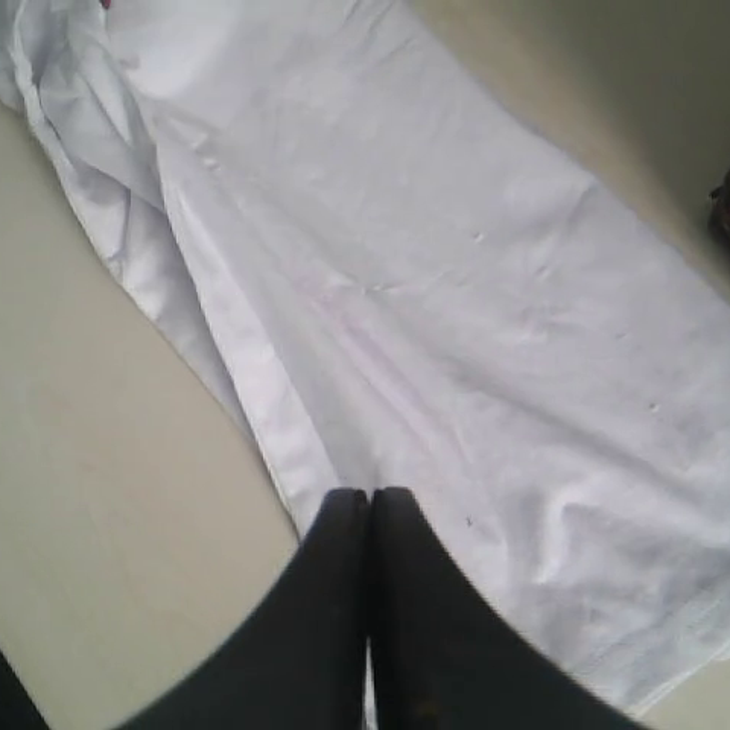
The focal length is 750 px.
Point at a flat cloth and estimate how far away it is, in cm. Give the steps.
Location: (488, 304)
Opposite edges: (226, 411), (516, 121)
Size in the image = √((516 − 226)² + (411 − 121)²) = 410 px
Real size ≈ 18.9 cm
Distance = focal length × real size ÷ size in the image = 750 × 18.9 ÷ 410 = 34.6 cm
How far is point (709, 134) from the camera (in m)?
0.347
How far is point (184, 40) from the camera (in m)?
0.374
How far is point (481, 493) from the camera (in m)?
0.317
